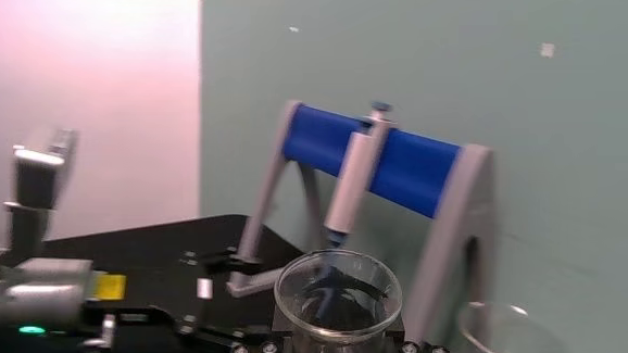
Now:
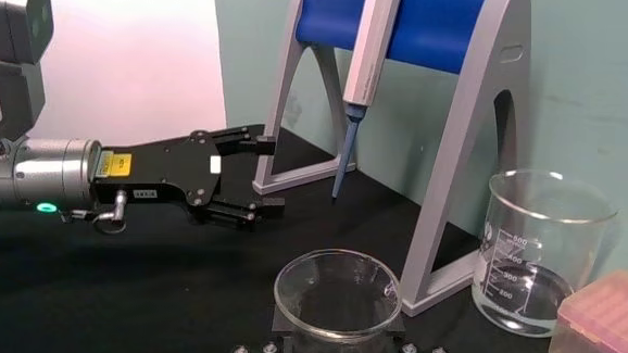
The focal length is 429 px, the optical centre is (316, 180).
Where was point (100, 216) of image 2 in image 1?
[86, 342]
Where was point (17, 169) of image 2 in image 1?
[10, 293]
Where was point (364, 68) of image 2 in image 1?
[348, 200]
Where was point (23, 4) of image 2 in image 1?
[57, 163]
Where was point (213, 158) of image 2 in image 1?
[201, 280]
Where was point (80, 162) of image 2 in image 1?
[76, 287]
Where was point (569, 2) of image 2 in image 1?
[526, 159]
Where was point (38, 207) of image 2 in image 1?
[21, 329]
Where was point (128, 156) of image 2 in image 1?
[121, 279]
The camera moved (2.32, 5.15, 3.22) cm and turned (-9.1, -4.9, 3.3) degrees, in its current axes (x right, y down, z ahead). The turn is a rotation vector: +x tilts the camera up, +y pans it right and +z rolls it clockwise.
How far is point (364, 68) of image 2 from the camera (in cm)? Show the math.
Match in image 1: (348, 200)
Lens distortion: small
Without the rotation = (348, 200) rotated by (9.1, 4.9, -3.3) degrees = (385, 129)
Shift in y = 129 − 68 = 61 px
Pixels from centre = 129 − 180 = -51 px
Depth = (focal length × move down − pixels from centre × move ahead) ÷ shift = (429 × 5.15 − (-51) × 3.22) ÷ 61 = (2209.35 − (-164.22)) ÷ 61 = 2373.57 ÷ 61 = 38.9 cm
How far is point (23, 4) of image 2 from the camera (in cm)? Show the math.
Match in image 1: (57, 163)
Lens distortion: small
Without the rotation = (57, 163) rotated by (9.1, 4.9, -3.3) degrees = (99, 110)
Shift in y = 110 − 4 = 106 px
Pixels from centre = 110 − 180 = -70 px
Depth = (focal length × move down − pixels from centre × move ahead) ÷ shift = (429 × 5.15 − (-70) × 3.22) ÷ 106 = (2209.35 − (-225.4)) ÷ 106 = 2434.75 ÷ 106 = 23.0 cm
